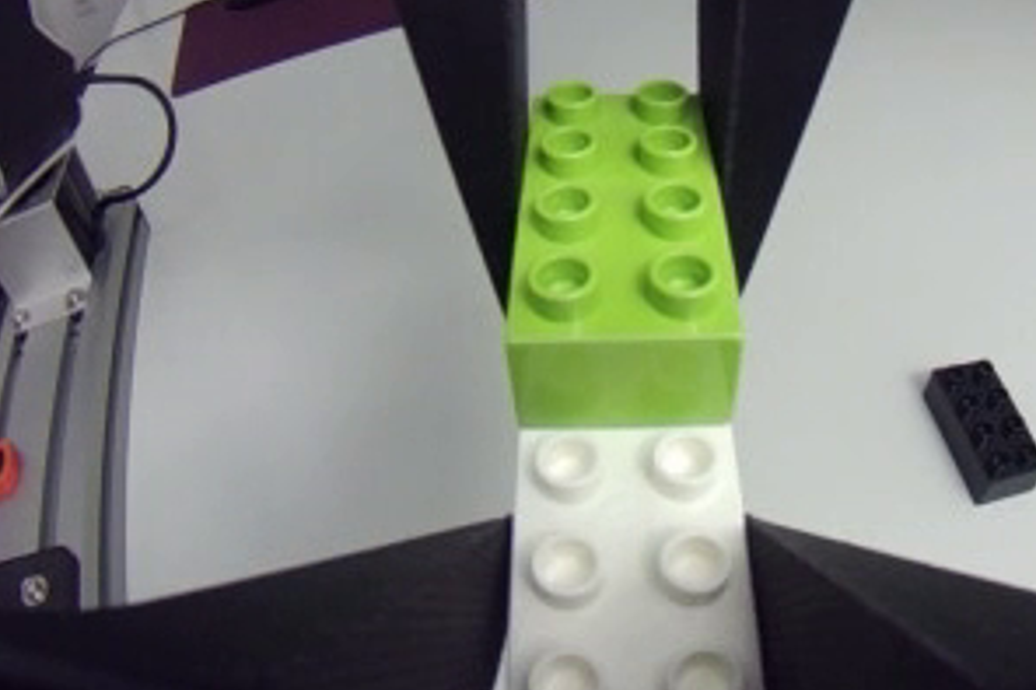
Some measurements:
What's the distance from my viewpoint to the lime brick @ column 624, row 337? 104mm
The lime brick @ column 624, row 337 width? 31mm
